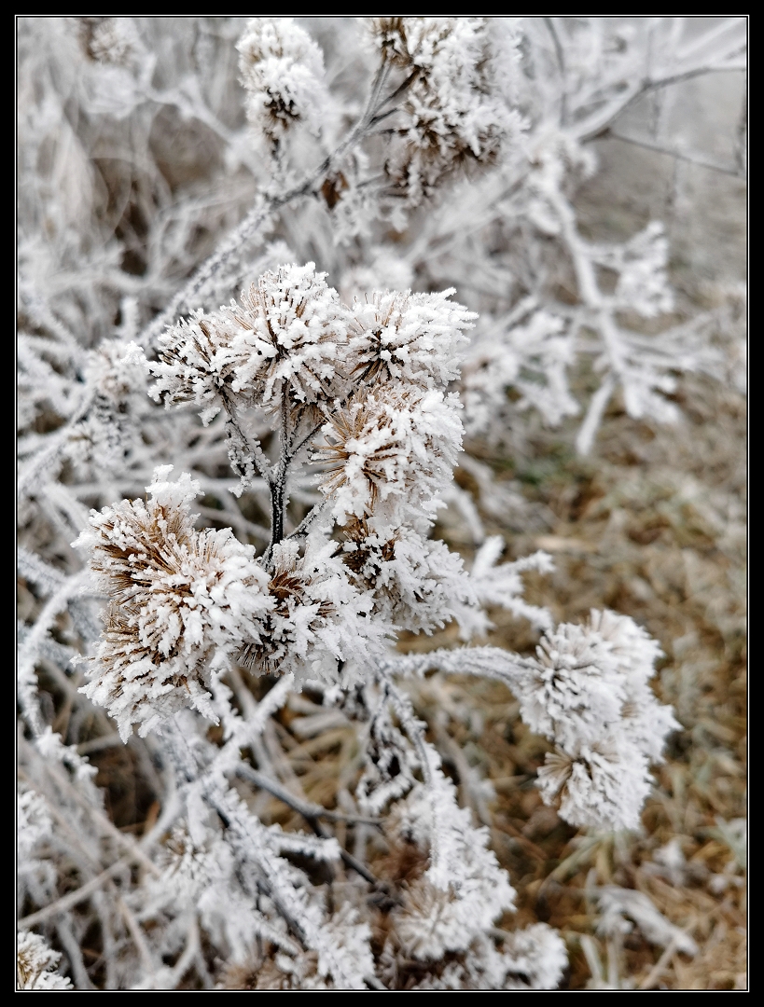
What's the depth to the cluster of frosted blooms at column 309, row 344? 15.1 centimetres.
